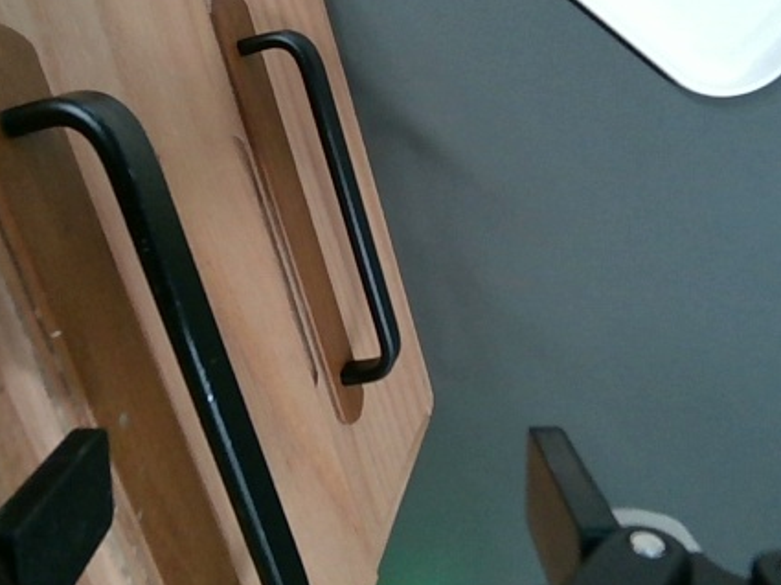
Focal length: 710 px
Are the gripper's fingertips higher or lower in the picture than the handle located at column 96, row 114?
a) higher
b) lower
b
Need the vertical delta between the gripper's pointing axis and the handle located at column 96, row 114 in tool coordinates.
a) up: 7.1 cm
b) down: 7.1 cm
a
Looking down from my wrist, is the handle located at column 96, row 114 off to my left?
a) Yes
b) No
a
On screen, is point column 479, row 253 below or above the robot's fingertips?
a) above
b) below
a
